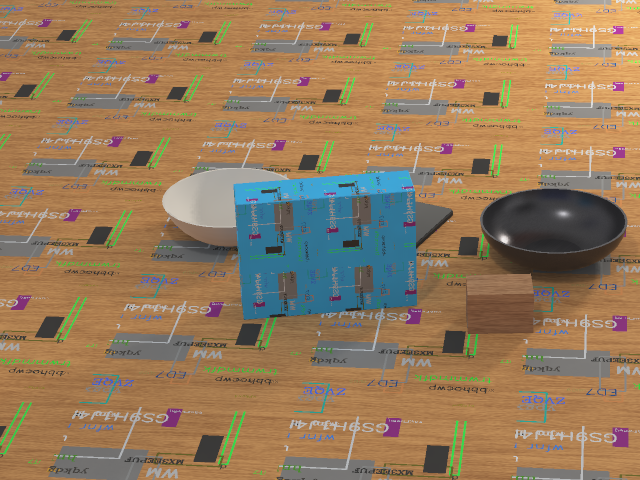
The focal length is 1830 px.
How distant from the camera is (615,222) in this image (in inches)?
95.35

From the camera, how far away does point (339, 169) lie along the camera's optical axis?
268.6cm

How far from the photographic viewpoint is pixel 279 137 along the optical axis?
2.798 m

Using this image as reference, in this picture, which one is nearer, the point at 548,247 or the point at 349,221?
the point at 349,221

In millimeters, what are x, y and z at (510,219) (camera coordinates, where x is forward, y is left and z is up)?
(2465, -256, 28)

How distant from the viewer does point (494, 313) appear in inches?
87.82

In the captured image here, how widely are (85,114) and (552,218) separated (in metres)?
0.829

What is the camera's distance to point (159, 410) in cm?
211.8

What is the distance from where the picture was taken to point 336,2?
10.916ft

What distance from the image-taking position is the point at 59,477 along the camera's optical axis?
2.004m

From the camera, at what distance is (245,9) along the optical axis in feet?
10.871

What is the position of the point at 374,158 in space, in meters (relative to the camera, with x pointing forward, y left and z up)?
(2.716, -0.081, 0.121)

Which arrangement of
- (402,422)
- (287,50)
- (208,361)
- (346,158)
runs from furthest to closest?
(287,50), (346,158), (208,361), (402,422)

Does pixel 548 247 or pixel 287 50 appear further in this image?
pixel 287 50

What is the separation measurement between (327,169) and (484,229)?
380 millimetres

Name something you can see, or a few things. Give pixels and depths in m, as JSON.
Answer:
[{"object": "bowl", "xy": [553, 228], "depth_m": 2.469}]

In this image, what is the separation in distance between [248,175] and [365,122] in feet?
1.075

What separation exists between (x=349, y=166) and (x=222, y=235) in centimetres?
33.7
